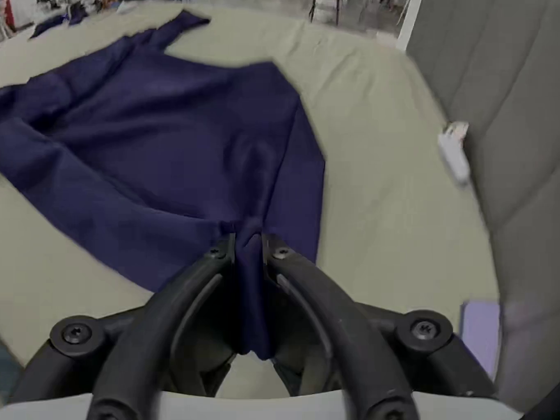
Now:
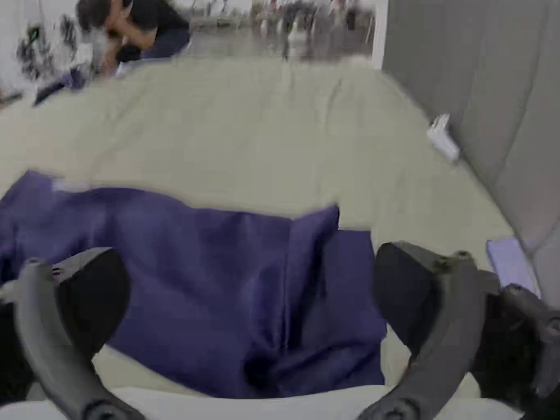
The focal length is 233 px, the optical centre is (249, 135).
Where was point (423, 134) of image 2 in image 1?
[433, 139]
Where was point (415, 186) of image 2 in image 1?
[407, 203]
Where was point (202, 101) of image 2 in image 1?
[192, 48]
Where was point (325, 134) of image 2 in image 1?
[317, 110]
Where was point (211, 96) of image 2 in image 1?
[204, 44]
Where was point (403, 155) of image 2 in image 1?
[404, 159]
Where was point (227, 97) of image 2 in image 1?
[221, 47]
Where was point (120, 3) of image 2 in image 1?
out of view
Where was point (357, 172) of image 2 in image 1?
[339, 166]
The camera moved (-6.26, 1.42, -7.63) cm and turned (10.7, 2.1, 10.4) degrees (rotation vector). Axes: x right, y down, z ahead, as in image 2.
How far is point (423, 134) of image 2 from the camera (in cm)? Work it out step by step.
Match in image 1: (433, 139)
Lens distortion: too large to triangulate
Estimated depth: about 47.0 cm
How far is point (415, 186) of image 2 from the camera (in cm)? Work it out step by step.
Match in image 1: (407, 203)
Lens distortion: too large to triangulate
Estimated depth: about 33.3 cm
